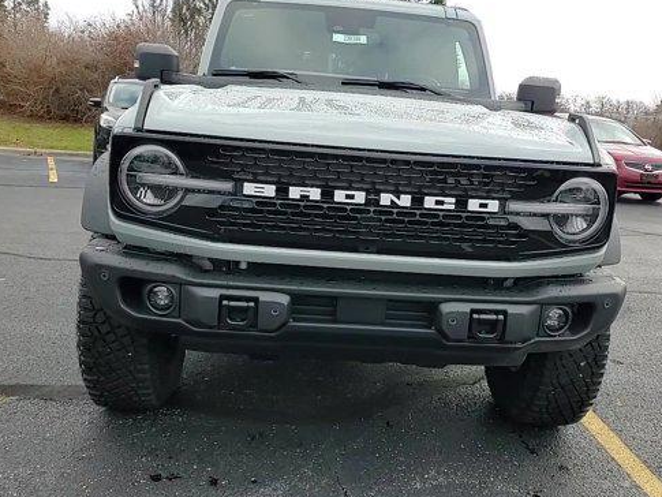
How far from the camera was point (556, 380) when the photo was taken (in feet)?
9.36

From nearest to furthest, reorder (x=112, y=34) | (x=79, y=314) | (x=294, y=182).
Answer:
(x=294, y=182), (x=79, y=314), (x=112, y=34)

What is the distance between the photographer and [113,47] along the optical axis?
2274cm

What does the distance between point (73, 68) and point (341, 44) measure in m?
21.2

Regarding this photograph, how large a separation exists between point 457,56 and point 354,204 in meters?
2.06

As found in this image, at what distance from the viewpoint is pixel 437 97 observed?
343 cm

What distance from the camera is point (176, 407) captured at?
3235mm

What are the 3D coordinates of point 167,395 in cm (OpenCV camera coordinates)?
(-75, 67, 319)

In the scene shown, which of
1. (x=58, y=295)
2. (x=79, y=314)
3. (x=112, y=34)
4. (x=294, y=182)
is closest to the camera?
(x=294, y=182)

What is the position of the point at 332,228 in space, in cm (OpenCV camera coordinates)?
(1, -7, 238)

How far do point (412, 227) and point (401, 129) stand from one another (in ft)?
1.19

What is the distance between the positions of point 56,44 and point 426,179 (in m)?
23.7

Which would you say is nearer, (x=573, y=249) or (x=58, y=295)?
(x=573, y=249)

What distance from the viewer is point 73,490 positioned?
8.39ft

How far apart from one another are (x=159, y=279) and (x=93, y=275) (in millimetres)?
251

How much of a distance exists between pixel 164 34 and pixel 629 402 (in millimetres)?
22531

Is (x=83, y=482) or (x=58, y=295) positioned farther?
(x=58, y=295)

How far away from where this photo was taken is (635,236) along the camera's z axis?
883cm

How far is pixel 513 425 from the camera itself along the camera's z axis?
3.19 meters

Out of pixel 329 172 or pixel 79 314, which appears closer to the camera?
pixel 329 172

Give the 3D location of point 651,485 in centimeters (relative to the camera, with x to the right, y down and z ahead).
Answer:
(131, 97, 274)

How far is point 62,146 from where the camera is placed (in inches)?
652

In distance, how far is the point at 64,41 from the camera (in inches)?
913
